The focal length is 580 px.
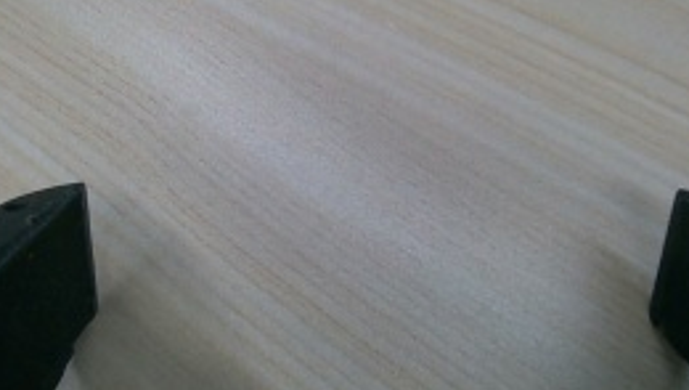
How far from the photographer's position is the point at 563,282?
10.3 centimetres

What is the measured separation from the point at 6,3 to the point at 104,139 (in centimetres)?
4.5

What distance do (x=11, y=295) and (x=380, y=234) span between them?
0.061 m

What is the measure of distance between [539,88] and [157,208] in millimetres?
79

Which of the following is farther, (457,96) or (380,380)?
(457,96)

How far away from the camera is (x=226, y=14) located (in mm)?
123

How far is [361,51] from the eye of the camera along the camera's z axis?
12.1 cm

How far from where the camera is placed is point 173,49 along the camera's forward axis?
119mm

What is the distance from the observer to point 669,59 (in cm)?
12.3

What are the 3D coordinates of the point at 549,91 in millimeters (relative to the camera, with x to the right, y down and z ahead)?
(42, -21, 119)

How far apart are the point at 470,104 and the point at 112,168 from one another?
7.2 cm

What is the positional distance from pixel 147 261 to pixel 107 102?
0.116ft

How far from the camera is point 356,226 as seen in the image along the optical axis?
10.5 centimetres

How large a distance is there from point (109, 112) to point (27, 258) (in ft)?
0.183

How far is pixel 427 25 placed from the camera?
125 mm

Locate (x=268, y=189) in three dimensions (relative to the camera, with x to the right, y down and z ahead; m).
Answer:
(-0.014, -0.001, 0.107)

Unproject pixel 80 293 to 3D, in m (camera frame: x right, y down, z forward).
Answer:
(-0.040, 0.015, 0.085)

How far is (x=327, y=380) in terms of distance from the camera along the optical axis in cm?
9.5

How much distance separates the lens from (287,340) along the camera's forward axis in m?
0.097
